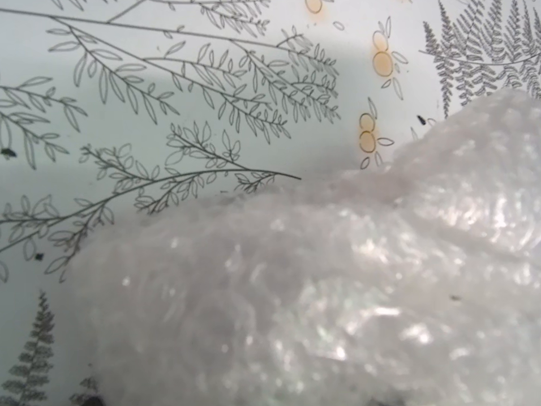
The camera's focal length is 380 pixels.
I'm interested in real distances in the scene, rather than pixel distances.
The spot at x=301, y=136 lies at a distance from the spot at x=34, y=84 of about 9.1 centimeters.
The spot at x=332, y=126 lies at a distance from the spot at x=18, y=404 of about 13.4 centimeters.
The spot at x=441, y=219 lies at a distance from the spot at x=525, y=49 of about 21.3 centimeters.
Between the spot at x=332, y=126 and the spot at x=34, y=84, the greater distance from the camera belongs to the spot at x=332, y=126.
The photo places the spot at x=18, y=404 at a depth of 9.1 centimeters.
The nearer to the camera, of the spot at x=460, y=24 and the spot at x=301, y=136, is the spot at x=301, y=136.
Measured from the camera, the spot at x=441, y=219 is 9.9 centimeters away.
